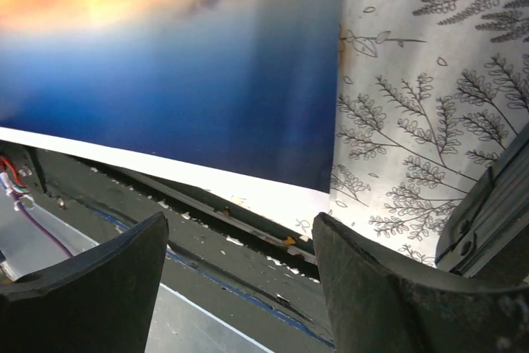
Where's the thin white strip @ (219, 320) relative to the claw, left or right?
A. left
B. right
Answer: A.
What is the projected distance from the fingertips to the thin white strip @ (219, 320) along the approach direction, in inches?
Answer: 0.7 in.
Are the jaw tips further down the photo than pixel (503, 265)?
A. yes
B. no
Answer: B.
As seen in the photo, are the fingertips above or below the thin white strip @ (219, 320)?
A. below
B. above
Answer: B.
